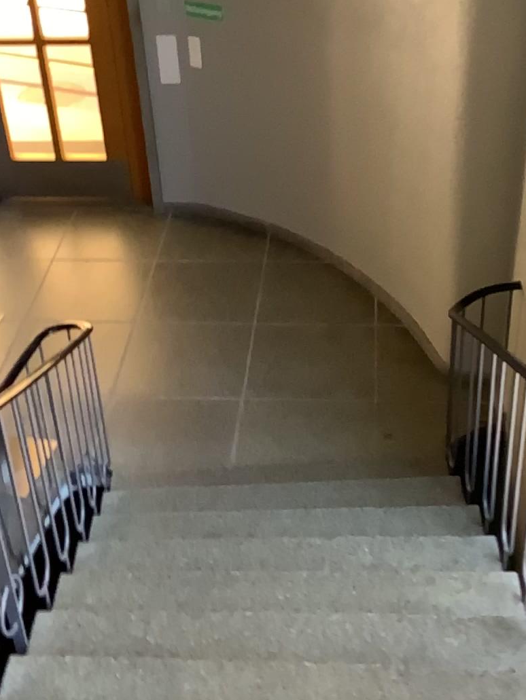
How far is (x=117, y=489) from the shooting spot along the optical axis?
483 centimetres

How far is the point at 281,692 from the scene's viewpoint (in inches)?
120

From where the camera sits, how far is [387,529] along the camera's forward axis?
4324 mm

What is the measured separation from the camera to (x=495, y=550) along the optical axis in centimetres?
411

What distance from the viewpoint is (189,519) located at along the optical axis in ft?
14.7

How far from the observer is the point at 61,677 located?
3197mm

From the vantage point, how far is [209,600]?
3.69 m
